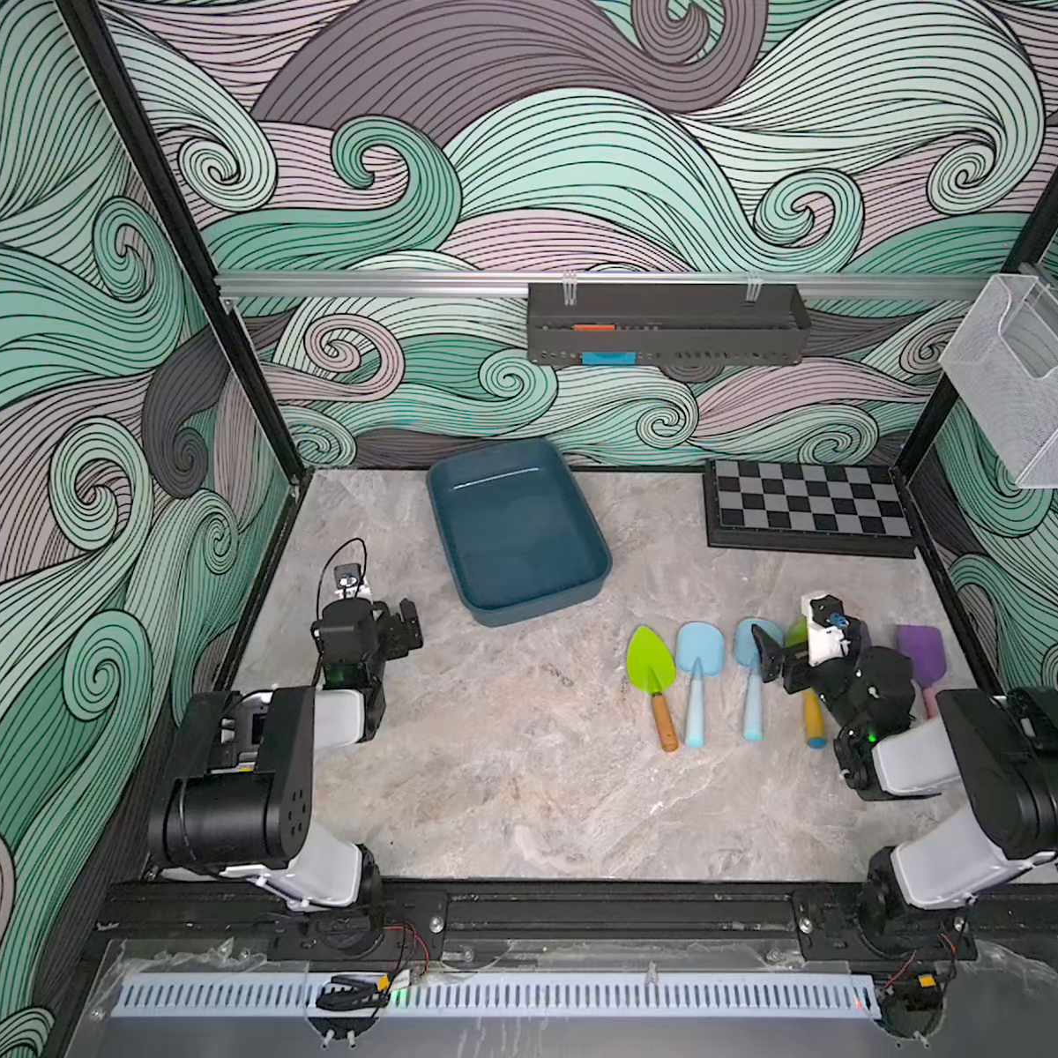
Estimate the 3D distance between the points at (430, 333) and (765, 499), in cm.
64.4
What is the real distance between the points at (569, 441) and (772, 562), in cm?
43.0
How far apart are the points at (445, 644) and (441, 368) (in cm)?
47.3
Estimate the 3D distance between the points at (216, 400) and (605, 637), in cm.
72.4
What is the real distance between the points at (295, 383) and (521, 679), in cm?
66.3
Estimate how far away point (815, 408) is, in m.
1.186
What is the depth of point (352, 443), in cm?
124.1
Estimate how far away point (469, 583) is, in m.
1.056
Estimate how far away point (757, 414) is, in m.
1.191
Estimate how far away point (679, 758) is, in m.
0.879
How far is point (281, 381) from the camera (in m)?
1.135
